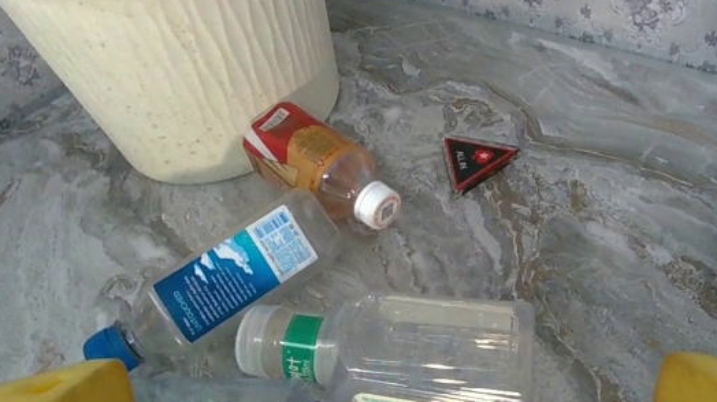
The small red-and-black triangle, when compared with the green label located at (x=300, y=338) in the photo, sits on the right.
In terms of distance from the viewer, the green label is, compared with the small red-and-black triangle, closer.
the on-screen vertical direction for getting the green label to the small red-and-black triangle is up
